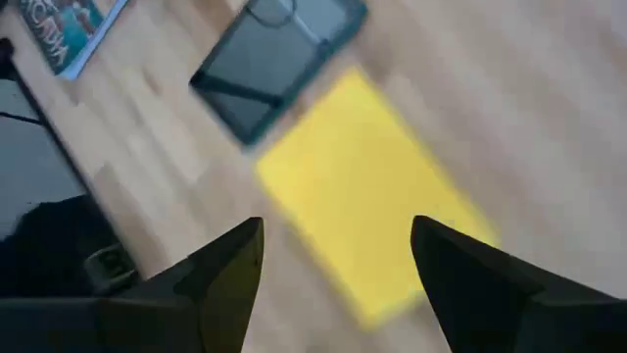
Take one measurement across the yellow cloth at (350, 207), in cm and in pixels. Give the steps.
Real span ≈ 14.4 cm
Edge pixels: (305, 241), (428, 152)
Span in the image = sqrt((428 - 305)^2 + (241 - 152)^2) = 152 px
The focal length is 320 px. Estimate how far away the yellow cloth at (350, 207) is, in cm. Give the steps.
Depth = focal length * real span / span in the image = 320 * 14.4 / 152 = 30.3 cm
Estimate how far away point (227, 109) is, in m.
0.346
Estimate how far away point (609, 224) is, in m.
0.245
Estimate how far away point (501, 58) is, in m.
0.259
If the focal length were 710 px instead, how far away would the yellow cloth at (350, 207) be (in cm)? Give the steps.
Depth = focal length * real span / span in the image = 710 * 14.4 / 152 = 67.3 cm
